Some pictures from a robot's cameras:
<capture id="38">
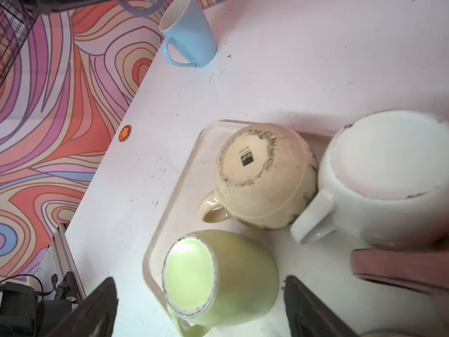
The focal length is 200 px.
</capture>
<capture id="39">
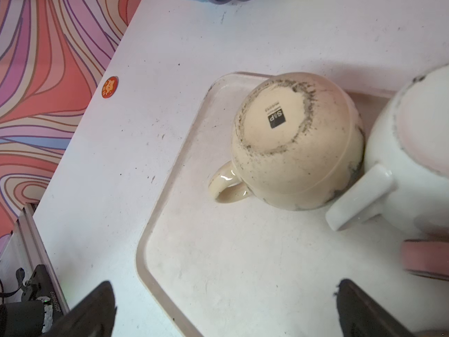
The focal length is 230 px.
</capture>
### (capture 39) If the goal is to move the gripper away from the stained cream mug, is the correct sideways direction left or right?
left

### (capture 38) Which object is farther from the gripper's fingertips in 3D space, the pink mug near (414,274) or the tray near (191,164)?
the tray

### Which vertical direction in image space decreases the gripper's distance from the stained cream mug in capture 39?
up

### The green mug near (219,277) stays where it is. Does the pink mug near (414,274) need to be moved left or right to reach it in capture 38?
left

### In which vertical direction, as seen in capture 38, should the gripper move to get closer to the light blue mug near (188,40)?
up

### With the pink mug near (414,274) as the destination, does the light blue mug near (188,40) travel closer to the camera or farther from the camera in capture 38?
closer

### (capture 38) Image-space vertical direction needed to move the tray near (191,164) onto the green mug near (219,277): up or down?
down

